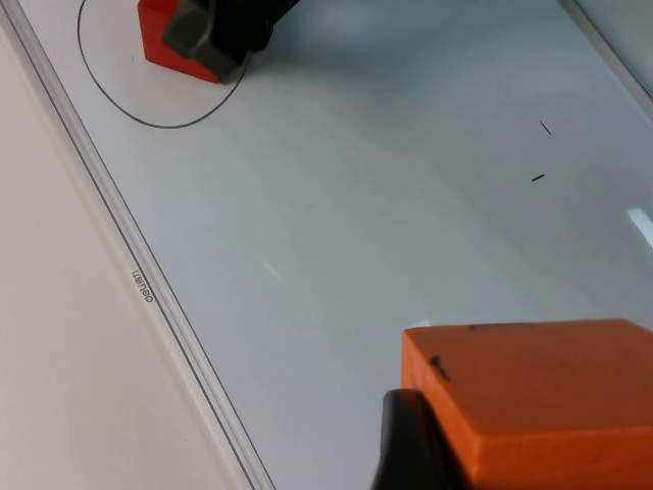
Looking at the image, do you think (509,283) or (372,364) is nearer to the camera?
(372,364)

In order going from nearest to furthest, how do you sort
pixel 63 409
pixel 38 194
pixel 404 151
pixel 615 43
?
pixel 63 409 < pixel 38 194 < pixel 404 151 < pixel 615 43

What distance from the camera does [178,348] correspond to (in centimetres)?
36.9

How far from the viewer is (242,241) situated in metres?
0.394

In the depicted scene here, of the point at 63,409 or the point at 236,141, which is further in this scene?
the point at 236,141

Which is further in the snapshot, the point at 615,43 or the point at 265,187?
the point at 615,43

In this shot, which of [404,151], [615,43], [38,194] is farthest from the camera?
[615,43]

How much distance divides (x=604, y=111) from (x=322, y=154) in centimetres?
21.5

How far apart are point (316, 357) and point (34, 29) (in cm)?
29.5

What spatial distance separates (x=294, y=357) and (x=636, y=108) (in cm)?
31.8

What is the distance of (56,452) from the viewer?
34.4cm

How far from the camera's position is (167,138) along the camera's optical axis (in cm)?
41.2

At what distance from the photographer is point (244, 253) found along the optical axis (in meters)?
0.392

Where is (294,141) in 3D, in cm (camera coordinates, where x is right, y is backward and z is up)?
(-2.4, -42.3, 7.8)

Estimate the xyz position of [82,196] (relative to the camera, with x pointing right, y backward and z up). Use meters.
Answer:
(-0.155, -0.394, 0.037)

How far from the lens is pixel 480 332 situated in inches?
5.38

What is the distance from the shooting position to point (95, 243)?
0.386 m

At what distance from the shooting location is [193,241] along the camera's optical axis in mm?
390

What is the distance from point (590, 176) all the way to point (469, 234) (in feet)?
0.341

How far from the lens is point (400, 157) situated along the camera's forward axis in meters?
0.429

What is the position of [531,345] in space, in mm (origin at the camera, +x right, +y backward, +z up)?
(40, -126, -18)

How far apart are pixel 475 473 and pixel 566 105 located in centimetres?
42.5

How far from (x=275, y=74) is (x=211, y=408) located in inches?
9.10
